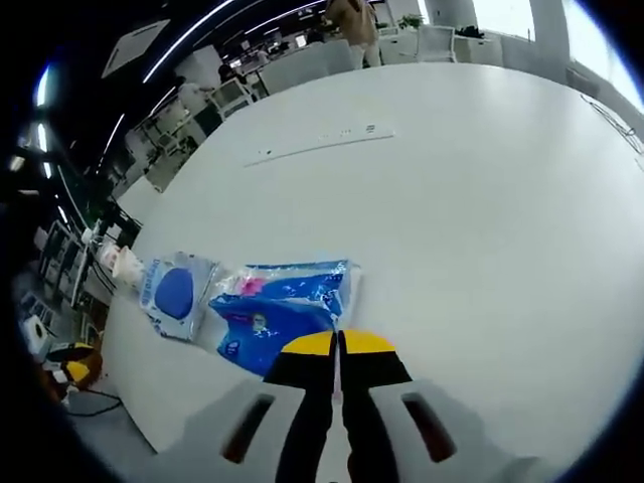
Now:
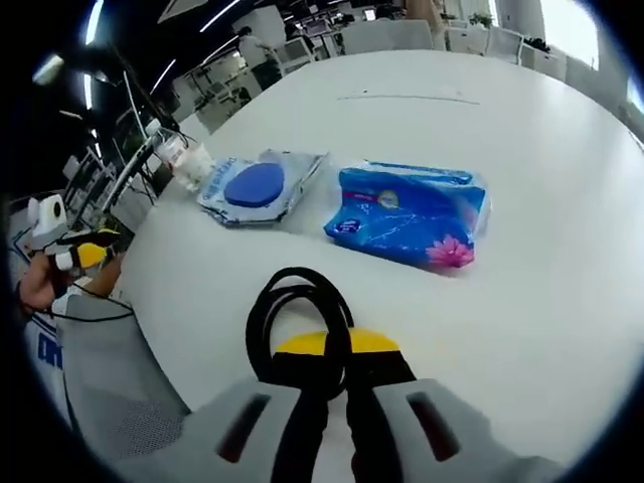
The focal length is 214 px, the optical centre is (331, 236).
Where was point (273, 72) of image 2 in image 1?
[216, 116]
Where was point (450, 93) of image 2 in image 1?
[358, 131]
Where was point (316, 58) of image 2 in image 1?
[253, 97]
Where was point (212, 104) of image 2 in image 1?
[163, 156]
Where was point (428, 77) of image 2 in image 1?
[338, 115]
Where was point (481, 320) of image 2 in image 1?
hidden
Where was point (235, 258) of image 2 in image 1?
[174, 366]
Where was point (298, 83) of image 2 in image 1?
[219, 143]
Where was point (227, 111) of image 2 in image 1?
[176, 163]
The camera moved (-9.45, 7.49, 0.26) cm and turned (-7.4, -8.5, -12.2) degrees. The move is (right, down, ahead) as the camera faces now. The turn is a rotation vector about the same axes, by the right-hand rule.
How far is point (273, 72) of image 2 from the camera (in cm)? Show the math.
In image 1: (216, 116)
Lens distortion: too large to triangulate
Estimated depth ≈ 267.8 cm
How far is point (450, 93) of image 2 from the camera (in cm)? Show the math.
In image 1: (358, 131)
Lens distortion: too large to triangulate
Estimated depth ≈ 29.8 cm
